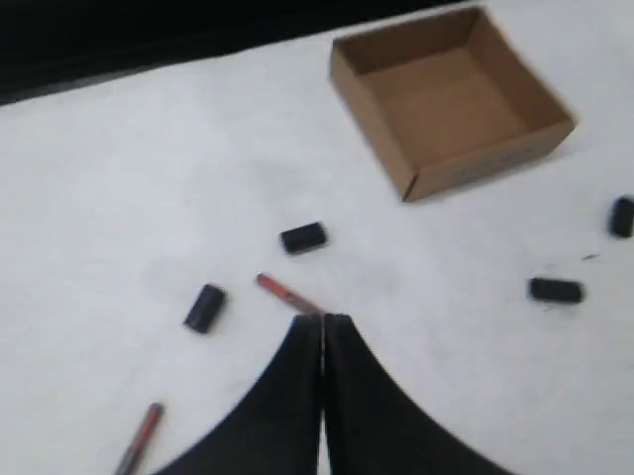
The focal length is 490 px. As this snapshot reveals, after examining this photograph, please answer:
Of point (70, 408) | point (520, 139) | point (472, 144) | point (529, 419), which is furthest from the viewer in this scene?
point (472, 144)

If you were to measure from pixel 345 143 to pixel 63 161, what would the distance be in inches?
9.35

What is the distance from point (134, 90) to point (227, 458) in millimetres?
432

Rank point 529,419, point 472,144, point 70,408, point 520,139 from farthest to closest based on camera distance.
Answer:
1. point 472,144
2. point 520,139
3. point 529,419
4. point 70,408

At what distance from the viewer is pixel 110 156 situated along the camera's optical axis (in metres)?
0.41

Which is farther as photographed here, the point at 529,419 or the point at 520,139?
the point at 520,139

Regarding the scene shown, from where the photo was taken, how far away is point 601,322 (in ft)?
1.34

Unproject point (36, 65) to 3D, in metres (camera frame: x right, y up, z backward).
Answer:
(-0.261, 0.140, -0.458)

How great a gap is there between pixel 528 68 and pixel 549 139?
7.6 cm

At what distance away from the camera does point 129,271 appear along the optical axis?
14.30 inches

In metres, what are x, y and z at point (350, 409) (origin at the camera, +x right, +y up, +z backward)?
(0.005, -0.030, -0.076)

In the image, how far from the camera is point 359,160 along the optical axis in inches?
17.62

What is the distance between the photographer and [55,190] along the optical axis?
1.257 ft

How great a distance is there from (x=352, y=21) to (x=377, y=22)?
0.03 m

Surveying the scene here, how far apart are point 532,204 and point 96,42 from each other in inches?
17.08

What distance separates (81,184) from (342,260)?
0.21m

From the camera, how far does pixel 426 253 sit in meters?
0.41

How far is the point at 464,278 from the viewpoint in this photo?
40.8 centimetres

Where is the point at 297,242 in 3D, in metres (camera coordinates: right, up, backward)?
(-0.016, -0.021, -0.382)

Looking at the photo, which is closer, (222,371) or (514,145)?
(222,371)

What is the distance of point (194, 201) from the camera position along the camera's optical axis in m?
0.40

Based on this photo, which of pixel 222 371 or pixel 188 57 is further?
pixel 188 57

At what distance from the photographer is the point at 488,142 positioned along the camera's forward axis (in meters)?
0.47
